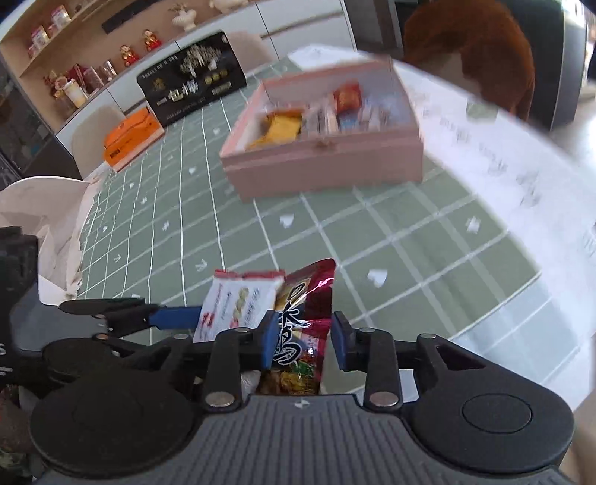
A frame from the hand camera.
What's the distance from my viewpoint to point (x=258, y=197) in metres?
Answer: 0.305 m.
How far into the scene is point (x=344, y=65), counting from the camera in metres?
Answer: 0.331 m.
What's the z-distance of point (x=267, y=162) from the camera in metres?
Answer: 0.259 m.
